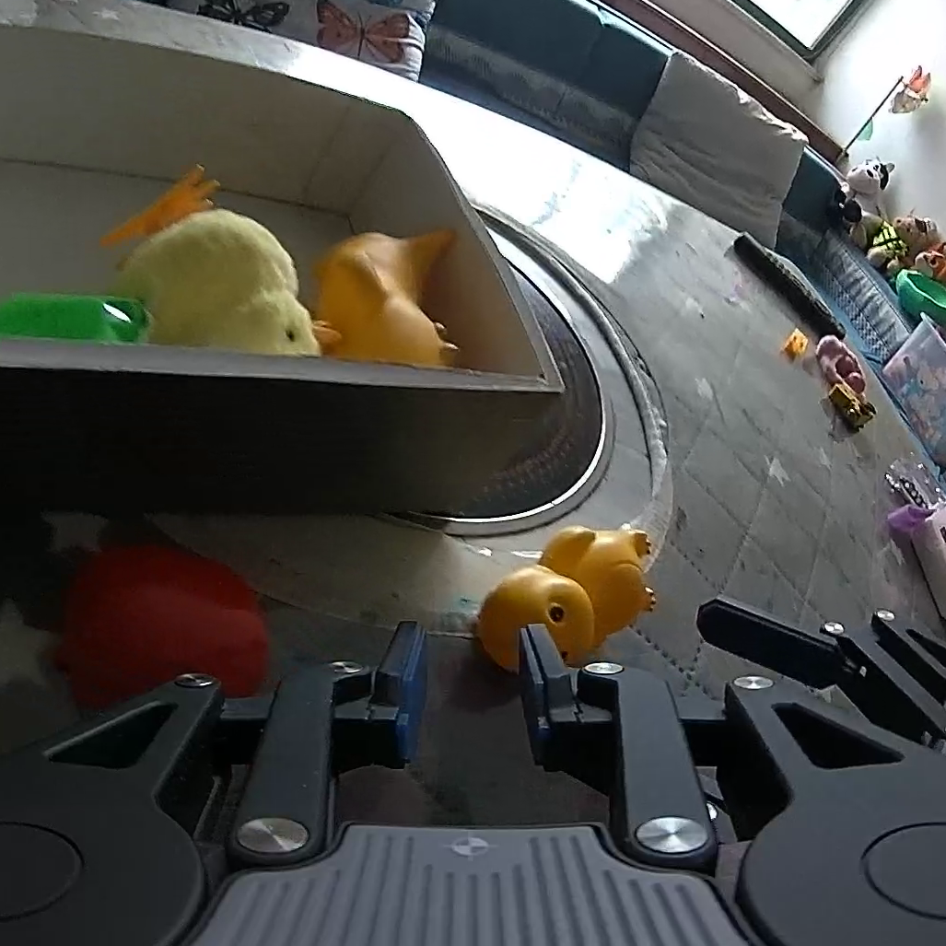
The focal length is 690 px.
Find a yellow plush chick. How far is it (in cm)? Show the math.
Location: (603, 559)
Endpoints: (579, 526), (636, 616)
Apparent size = √((636 - 579)² + (616 - 526)²) = 107 px
Physical size ≈ 3.7 cm
Distance = focal length × physical size / apparent size = 690 × 3.7 / 107 = 23.9 cm
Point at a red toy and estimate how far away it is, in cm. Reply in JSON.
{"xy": [147, 613], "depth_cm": 15.0}
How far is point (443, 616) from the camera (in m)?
0.227
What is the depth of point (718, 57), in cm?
202.3
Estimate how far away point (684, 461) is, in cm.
36.1
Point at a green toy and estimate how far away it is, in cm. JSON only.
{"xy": [30, 314], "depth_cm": 16.7}
